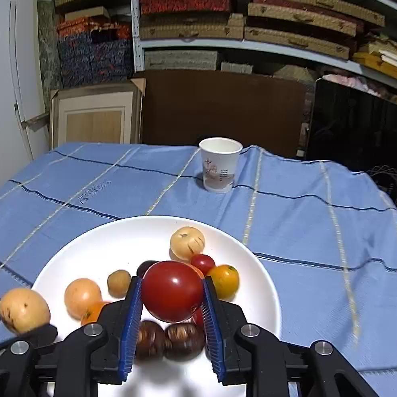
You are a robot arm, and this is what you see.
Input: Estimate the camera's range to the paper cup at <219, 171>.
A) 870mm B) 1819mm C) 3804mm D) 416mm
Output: D) 416mm
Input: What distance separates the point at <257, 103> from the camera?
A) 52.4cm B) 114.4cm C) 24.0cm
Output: B) 114.4cm
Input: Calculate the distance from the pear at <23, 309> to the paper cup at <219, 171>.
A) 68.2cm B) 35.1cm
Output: B) 35.1cm
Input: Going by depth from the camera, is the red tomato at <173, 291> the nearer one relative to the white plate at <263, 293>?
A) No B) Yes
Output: B) Yes
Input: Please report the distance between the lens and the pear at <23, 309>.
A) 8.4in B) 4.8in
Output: B) 4.8in
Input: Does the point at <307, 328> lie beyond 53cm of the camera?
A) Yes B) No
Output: B) No
